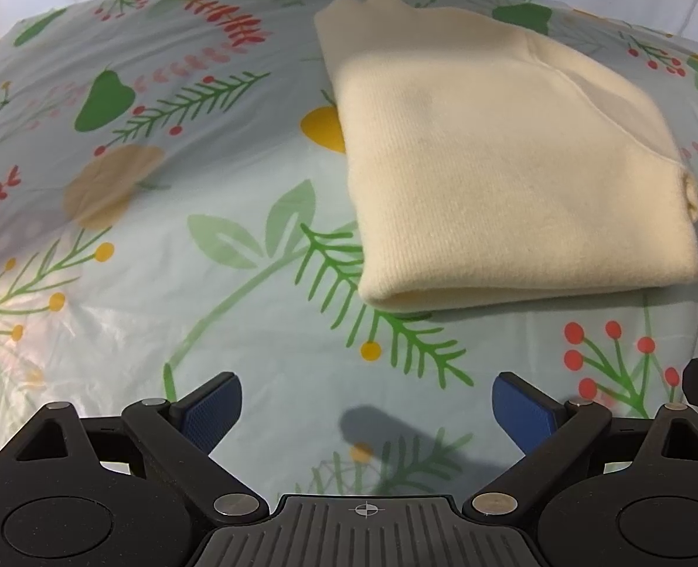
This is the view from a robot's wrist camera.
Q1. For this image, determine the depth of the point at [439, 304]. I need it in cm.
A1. 20.1 cm

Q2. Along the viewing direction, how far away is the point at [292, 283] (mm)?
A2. 224 mm

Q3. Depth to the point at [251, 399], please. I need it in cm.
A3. 19.4 cm

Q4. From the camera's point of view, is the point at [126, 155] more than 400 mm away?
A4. No

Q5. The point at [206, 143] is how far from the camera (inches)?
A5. 10.9 in

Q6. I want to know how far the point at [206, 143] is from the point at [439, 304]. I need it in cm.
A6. 18.9 cm

